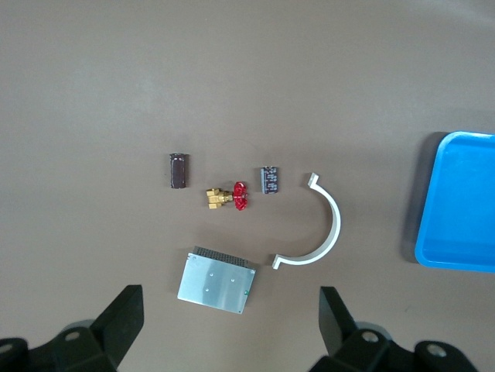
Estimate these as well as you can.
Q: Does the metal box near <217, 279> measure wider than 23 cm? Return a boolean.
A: false
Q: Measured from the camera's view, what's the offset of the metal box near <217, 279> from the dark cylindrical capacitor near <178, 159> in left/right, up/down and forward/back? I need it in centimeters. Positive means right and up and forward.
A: (7, -22, 3)
